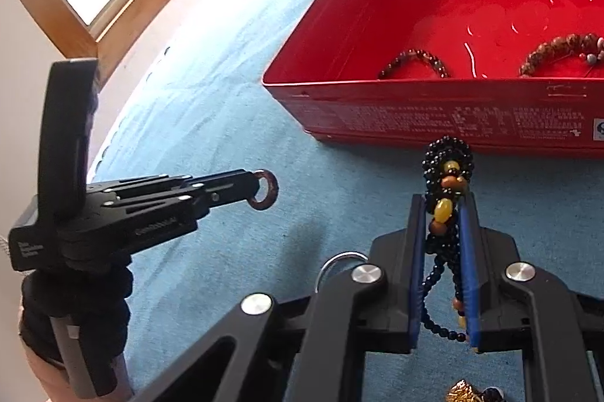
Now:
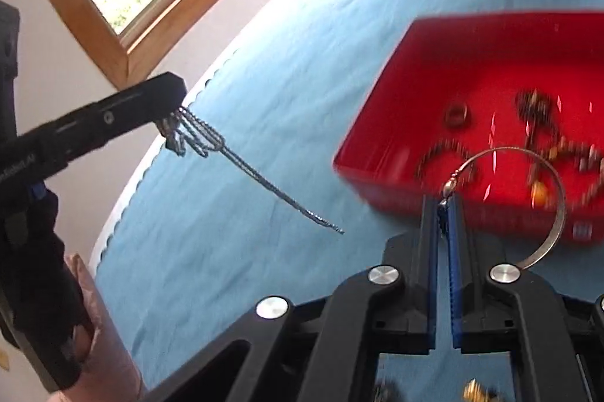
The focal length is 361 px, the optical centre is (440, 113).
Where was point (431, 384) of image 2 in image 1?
[400, 382]
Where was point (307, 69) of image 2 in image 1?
[262, 15]
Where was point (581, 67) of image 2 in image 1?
out of view
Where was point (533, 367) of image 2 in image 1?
on the gripper
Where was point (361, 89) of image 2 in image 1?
hidden
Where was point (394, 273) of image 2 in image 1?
on the gripper
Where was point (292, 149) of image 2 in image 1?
[238, 94]
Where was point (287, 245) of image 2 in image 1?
hidden
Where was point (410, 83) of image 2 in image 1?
out of view
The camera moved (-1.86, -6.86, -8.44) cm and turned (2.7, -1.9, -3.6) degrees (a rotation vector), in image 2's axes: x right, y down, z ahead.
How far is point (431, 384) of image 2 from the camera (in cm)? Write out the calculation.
Same point in image 1: (400, 382)
Lens distortion: too large to triangulate
Depth: about 23.2 cm
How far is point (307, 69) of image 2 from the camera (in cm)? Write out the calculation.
Same point in image 1: (262, 15)
Lens distortion: too large to triangulate
Depth: about 59.8 cm
